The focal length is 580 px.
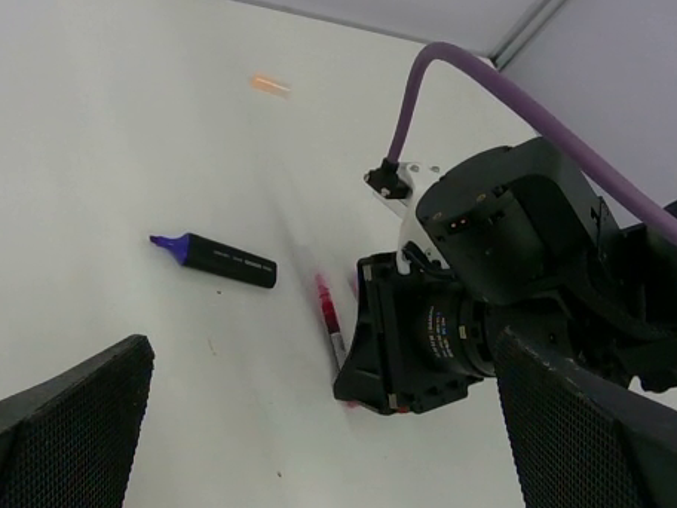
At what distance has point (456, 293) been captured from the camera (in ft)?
1.081

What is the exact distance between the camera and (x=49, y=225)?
391 mm

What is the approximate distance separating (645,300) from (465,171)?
97 millimetres

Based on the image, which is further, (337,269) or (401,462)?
(337,269)

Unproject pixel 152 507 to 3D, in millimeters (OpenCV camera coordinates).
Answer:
(-108, 147, 328)

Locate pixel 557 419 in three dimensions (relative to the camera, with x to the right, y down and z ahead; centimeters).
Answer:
(4.1, 3.1, 10.9)

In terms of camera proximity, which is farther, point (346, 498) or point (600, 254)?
point (346, 498)

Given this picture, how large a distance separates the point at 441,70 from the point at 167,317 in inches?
22.48

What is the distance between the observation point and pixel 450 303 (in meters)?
0.327

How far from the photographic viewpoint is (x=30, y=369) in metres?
0.336

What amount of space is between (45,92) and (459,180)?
0.347 metres

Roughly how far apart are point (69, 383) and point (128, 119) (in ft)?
1.357

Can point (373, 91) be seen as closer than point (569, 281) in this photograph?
No

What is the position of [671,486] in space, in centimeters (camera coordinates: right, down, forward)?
(4.2, 2.9, 7.3)

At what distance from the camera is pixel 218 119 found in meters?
0.532

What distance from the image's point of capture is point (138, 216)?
43.2 centimetres

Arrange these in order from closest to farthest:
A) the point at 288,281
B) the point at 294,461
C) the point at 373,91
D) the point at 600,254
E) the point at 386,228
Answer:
the point at 600,254
the point at 294,461
the point at 288,281
the point at 386,228
the point at 373,91

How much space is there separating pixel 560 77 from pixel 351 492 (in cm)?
73.3

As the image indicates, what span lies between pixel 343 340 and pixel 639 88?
23.75 inches

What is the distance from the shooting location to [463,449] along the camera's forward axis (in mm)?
468

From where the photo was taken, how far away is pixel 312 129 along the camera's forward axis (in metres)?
0.593

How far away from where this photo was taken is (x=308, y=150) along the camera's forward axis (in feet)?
1.874

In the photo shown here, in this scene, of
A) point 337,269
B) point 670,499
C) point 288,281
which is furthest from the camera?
point 337,269
